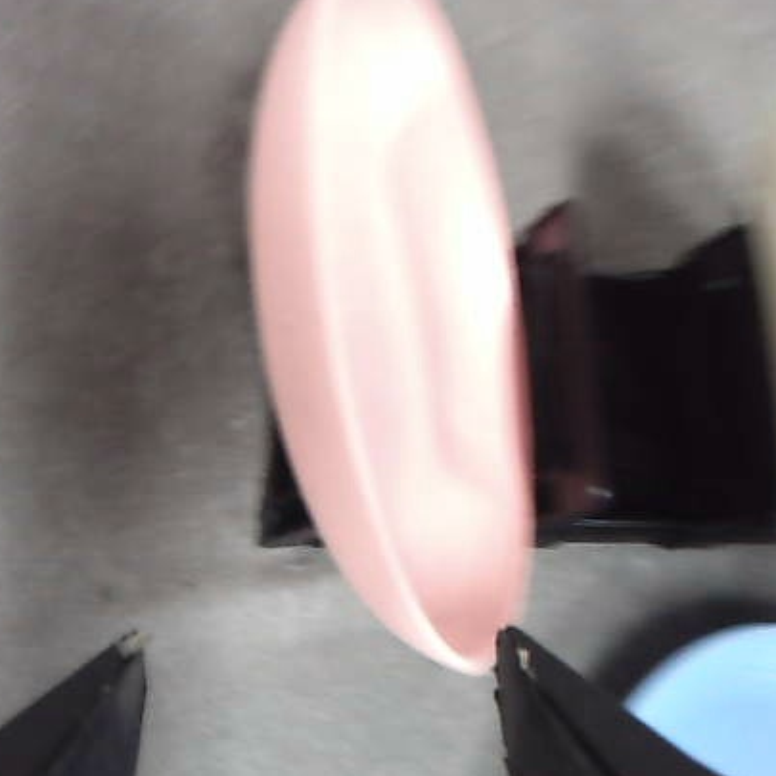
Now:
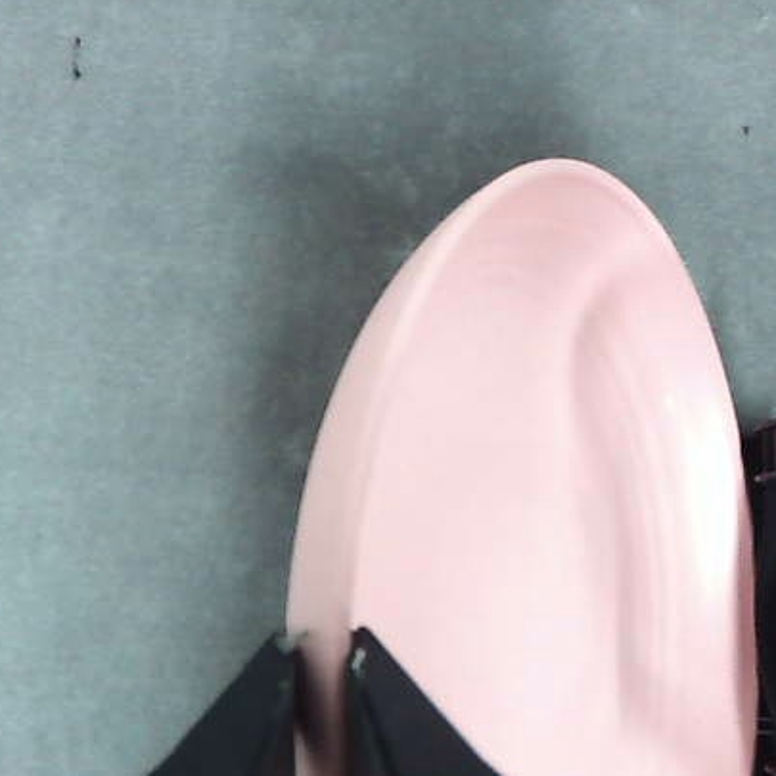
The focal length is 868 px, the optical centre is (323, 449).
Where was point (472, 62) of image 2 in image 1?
out of view
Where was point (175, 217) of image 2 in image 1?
[41, 57]
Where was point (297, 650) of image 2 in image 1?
on the gripper
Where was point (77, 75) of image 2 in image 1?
out of view
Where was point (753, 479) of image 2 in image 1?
[515, 281]
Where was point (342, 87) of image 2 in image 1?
out of view
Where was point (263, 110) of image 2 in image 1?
out of view
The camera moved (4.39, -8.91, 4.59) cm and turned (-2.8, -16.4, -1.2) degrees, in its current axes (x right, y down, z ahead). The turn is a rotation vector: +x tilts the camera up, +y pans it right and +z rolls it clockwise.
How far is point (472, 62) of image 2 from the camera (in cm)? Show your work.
In image 1: out of view, so can't triangulate
Depth by eye ≈ 30.9 cm
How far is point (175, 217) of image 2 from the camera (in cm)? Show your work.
In image 1: (41, 57)
Lens distortion: small
Without the rotation = (41, 57) rotated by (2.8, 16.4, 1.2) degrees = (304, 22)
Shift in y = 22 - 217 = -195 px
Pixels from centre = 22 - 449 = -427 px
Depth = (focal length · move down - pixels from centre · move ahead) / shift = (868 · (-8.91) - (-427) · 4.59) / (-195) = (-7733.88 - (-1959.93)) / (-195) = -5773.95 / (-195) = 29.6 cm
